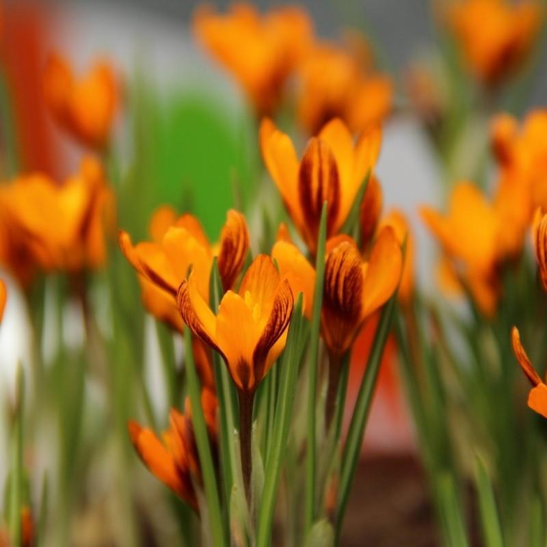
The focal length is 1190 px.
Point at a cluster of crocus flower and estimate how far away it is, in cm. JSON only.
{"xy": [278, 272], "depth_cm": 28.4}
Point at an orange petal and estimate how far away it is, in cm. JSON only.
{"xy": [342, 297], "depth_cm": 28.9}
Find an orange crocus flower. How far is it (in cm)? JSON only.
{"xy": [249, 334], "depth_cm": 27.0}
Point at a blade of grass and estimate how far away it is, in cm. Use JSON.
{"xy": [315, 363], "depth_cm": 28.5}
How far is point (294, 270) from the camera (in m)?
0.286
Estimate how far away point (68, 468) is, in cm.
42.9
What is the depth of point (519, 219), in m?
0.347
